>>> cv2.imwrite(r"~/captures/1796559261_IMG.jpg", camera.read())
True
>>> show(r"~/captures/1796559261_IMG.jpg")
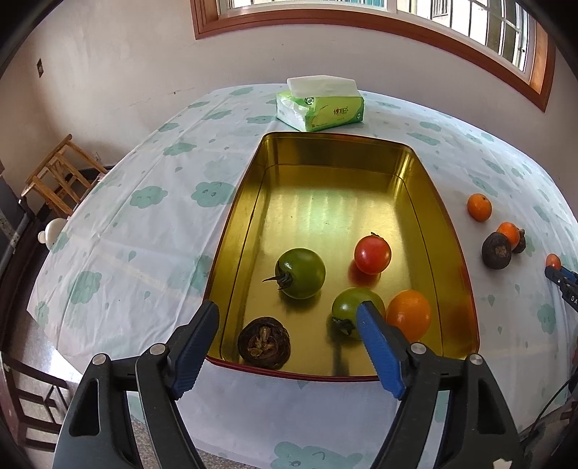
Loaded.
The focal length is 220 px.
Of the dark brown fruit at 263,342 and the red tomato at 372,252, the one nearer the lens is the dark brown fruit.
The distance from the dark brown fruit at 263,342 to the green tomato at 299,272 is 5.2cm.
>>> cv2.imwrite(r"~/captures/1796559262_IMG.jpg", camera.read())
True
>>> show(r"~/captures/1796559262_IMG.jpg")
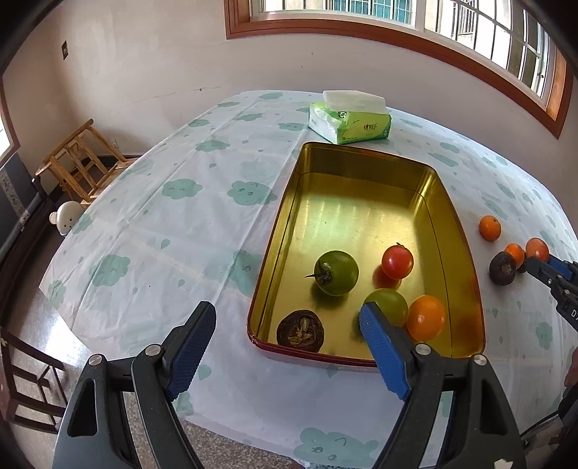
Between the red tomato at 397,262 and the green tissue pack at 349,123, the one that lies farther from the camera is the green tissue pack.
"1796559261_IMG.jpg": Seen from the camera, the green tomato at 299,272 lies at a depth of 14.9cm.
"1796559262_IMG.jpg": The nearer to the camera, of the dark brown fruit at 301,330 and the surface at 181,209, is the dark brown fruit at 301,330.
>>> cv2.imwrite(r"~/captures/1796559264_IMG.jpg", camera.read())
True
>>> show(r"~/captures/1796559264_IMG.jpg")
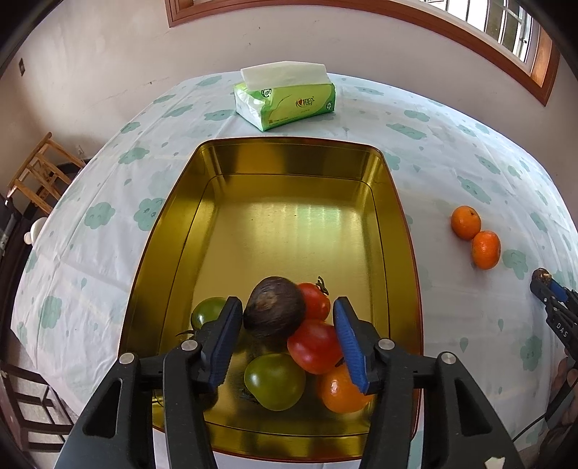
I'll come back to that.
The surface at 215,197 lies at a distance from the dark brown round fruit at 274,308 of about 14.8cm.
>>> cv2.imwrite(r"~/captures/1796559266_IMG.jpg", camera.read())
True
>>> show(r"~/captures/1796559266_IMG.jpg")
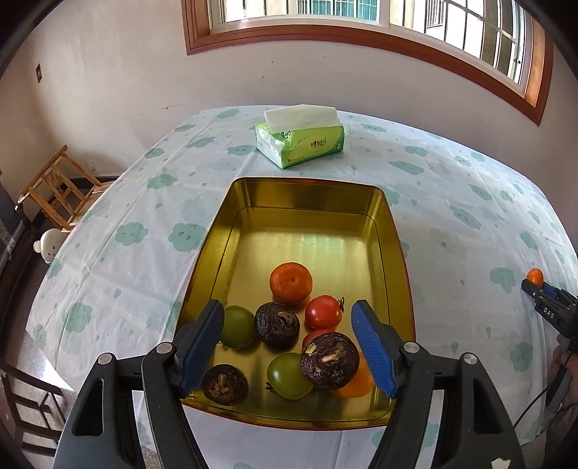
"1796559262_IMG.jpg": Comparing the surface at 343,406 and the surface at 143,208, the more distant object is the surface at 143,208.
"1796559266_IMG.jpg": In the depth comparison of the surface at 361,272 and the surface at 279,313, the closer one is the surface at 279,313.
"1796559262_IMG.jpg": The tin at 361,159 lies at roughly 25.5cm from the camera.
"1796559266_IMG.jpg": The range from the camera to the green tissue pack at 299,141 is 32.0cm.
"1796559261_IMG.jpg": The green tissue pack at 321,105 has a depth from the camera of 29.5cm.
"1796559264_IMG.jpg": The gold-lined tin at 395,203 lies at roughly 15.1cm from the camera.
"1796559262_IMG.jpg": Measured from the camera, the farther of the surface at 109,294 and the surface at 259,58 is the surface at 259,58.
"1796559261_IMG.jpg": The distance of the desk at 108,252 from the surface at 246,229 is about 18.0cm.
